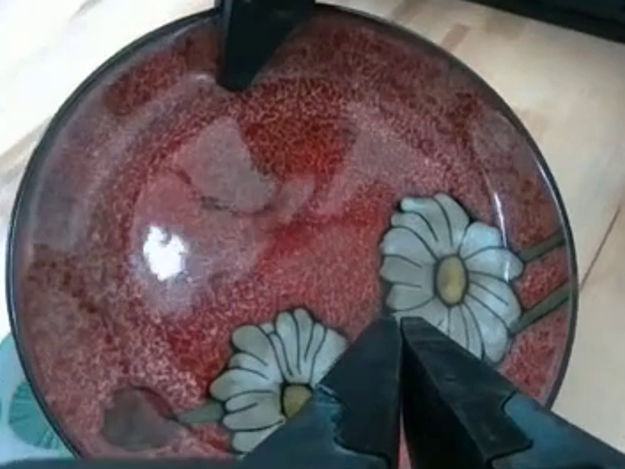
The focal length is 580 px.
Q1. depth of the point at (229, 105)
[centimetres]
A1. The point at (229, 105) sits about 24cm away.

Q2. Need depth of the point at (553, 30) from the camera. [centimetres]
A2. Its depth is about 36cm.

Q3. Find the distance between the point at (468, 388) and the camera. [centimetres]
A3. Estimated at 7cm.

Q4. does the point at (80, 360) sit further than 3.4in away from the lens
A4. Yes

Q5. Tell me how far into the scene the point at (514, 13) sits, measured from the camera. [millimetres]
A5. Roughly 371mm from the viewpoint.

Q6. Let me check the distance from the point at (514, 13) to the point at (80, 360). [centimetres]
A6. I'd say 33cm.

